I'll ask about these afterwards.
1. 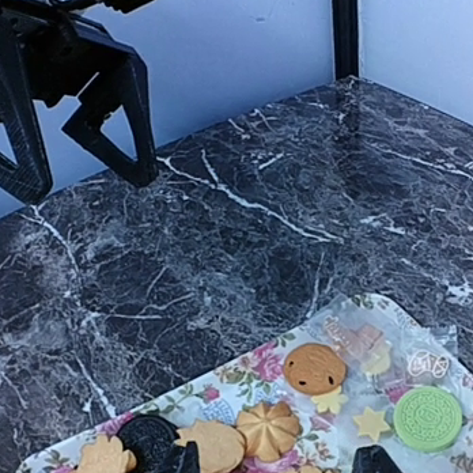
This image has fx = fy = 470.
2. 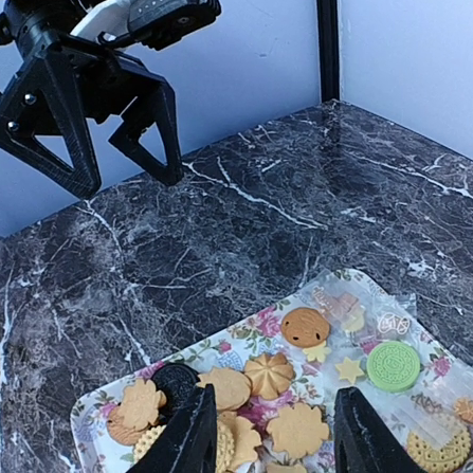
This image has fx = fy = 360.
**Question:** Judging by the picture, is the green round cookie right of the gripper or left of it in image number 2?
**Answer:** Right

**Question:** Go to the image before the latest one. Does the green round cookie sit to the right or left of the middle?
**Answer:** Right

